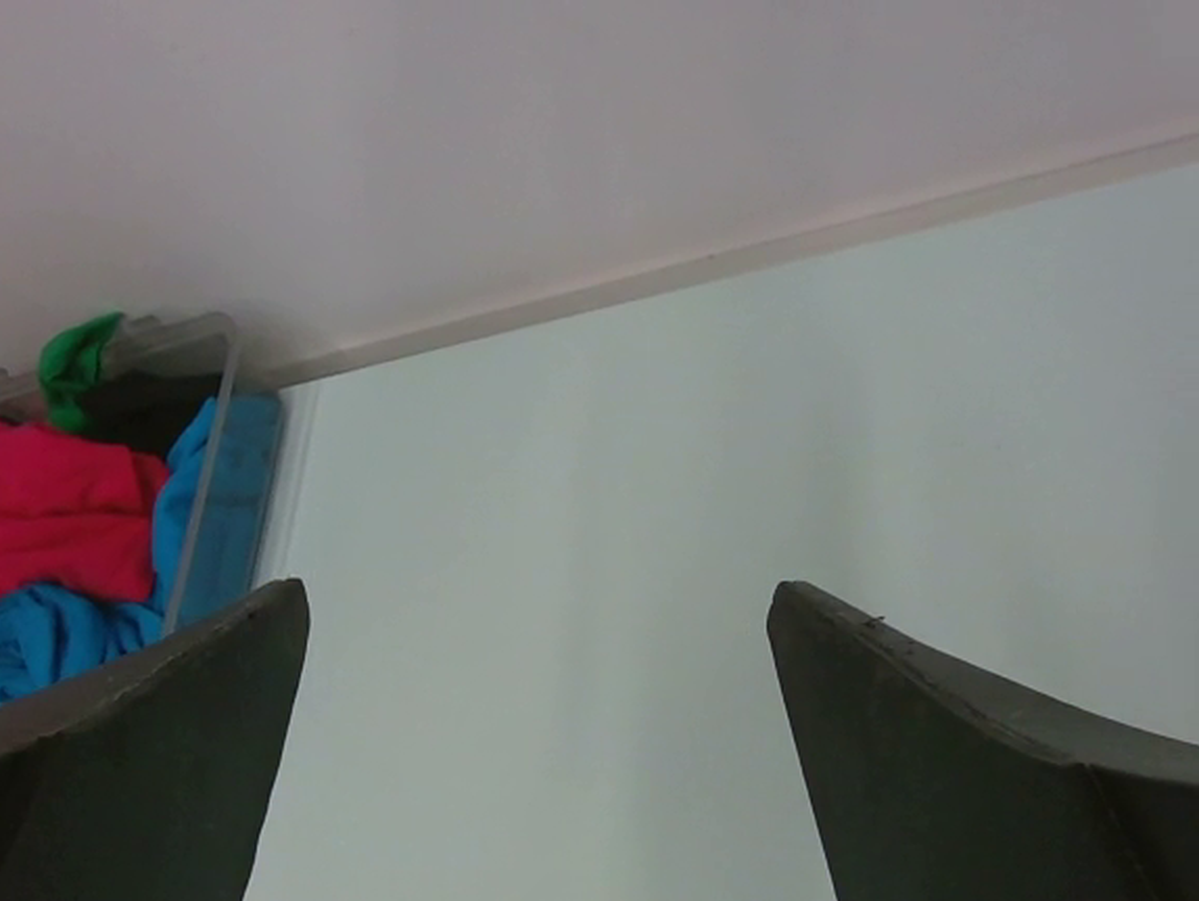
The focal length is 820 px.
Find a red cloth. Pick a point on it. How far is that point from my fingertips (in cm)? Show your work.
Where the fingertips would meet: at (535, 599), depth ≈ 14.9 cm
Red cloth: at (28, 502), depth ≈ 53.5 cm
Ahead = object depth - fingertip depth = 53.5 - 14.9 = 38.6 cm
Right of the fingertips ≈ -33.9 cm
Down from the fingertips ≈ -2.0 cm
Distance = √(ahead² + right² + down²) = √(38.6² + (-33.9)² + (-2.0)²) = 51.4 cm
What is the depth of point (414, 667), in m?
0.515
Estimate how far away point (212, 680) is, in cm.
10.9
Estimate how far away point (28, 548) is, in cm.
53.1
